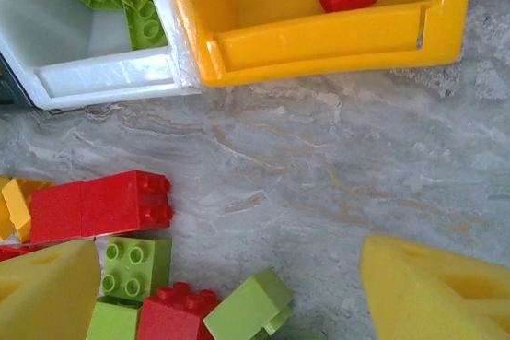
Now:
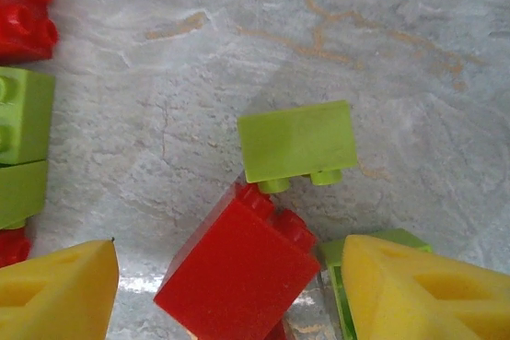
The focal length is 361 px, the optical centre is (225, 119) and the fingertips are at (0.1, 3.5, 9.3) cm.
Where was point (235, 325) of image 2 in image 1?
out of view
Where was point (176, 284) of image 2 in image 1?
out of view
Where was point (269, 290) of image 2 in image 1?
out of view
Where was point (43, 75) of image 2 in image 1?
[164, 240]
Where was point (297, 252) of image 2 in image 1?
out of view
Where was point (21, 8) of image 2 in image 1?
[152, 206]
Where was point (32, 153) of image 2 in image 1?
[158, 294]
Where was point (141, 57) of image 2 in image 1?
[223, 225]
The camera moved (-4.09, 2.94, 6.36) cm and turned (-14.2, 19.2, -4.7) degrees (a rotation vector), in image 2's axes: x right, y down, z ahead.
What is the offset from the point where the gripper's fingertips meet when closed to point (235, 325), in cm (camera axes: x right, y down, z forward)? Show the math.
Match in image 1: out of view, so can't triangulate
Estimated depth ≈ 10.2 cm
Right of the camera = (x - centre x) · depth / focal length = (235 - 225) · 10.2 / 361 = 0.3 cm
Down from the camera = (y - centre y) · depth / focal length = (325 - 119) · 10.2 / 361 = 5.8 cm
From the fingertips = (right, down, depth) - fingertips = (0.3, 5.8, 10.2) - (0.1, 3.5, 9.3) = (0.2, 2.3, 0.9) cm
Would the fingertips close on that exact spot? no
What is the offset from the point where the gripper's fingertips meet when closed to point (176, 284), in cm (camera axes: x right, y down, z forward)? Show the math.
Match in image 1: out of view, so can't triangulate
Estimated depth ≈ 10.2 cm
Right of the camera = (x - centre x) · depth / focal length = (176 - 225) · 10.2 / 361 = -1.4 cm
Down from the camera = (y - centre y) · depth / focal length = (284 - 119) · 10.2 / 361 = 4.7 cm
From the fingertips = (right, down, depth) - fingertips = (-1.4, 4.7, 10.2) - (0.1, 3.5, 9.3) = (-1.5, 1.2, 0.9) cm
Would the fingertips close on that exact spot? maybe
